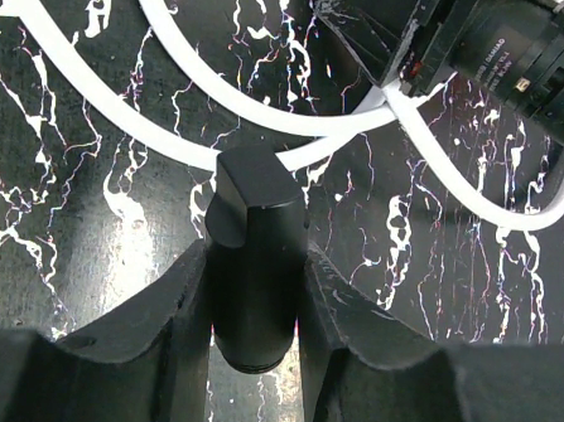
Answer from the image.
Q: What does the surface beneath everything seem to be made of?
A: It looks like polished dark stone, such as marble, or an imitation of it.
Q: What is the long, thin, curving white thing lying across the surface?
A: A hose or cable
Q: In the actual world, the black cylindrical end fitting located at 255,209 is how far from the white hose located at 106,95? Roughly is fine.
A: 21cm
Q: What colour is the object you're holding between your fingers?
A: Black
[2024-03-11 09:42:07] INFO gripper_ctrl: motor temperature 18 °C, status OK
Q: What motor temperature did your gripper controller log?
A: The log gives a motor temperature of 18 °C.
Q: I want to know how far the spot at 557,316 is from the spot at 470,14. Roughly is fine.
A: 38cm
